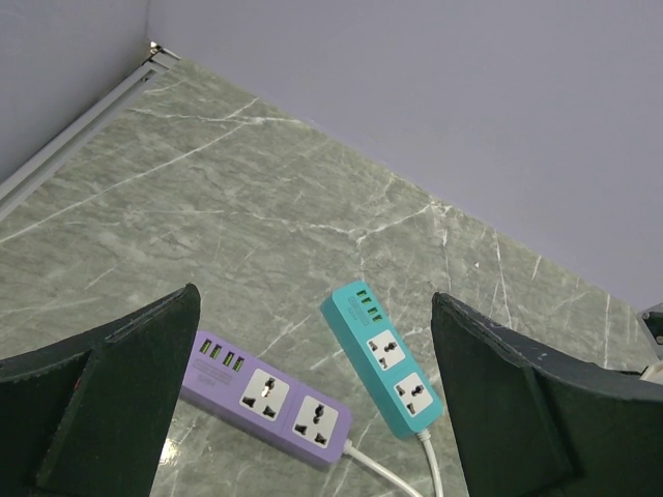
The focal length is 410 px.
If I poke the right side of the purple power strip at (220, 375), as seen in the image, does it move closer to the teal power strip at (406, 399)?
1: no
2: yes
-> 1
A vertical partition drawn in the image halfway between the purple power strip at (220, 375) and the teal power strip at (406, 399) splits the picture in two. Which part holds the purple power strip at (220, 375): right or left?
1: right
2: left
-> 2
